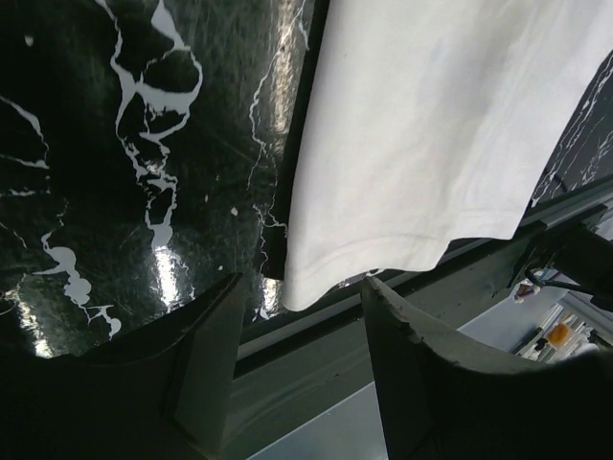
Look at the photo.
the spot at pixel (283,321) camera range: 23.0 cm
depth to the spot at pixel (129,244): 13.8 cm
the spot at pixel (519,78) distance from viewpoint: 19.2 cm
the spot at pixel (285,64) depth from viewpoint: 13.2 cm
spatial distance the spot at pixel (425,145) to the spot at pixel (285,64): 9.3 cm
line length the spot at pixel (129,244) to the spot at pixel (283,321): 11.7 cm
